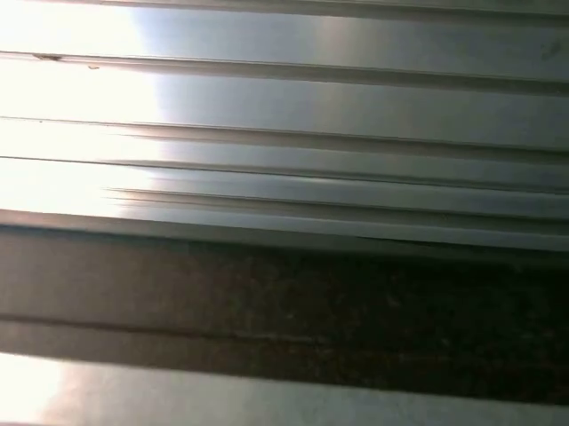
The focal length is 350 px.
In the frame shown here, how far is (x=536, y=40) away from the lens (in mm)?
199

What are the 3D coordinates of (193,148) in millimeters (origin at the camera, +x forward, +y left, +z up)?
(228, 59, 45)

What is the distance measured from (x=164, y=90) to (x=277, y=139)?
0.243 ft

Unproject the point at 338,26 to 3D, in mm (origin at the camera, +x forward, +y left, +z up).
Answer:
(203, -31, 111)

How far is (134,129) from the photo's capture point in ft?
0.725

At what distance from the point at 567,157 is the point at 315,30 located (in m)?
0.177

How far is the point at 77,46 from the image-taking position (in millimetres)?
209

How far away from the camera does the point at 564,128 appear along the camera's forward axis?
20.5 cm

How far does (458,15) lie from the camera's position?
0.201m

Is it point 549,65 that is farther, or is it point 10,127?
point 10,127

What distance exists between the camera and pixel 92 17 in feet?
0.679

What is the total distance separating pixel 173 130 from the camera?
0.220 metres

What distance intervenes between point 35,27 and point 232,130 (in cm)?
13.3

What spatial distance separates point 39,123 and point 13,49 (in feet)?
0.146

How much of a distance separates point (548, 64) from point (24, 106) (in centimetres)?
31.4

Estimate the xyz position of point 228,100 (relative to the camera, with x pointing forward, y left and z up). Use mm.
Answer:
(211, 34, 70)

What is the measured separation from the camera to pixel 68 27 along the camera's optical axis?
0.684 feet

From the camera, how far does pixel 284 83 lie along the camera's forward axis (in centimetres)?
20.8

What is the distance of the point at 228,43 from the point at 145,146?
84 millimetres
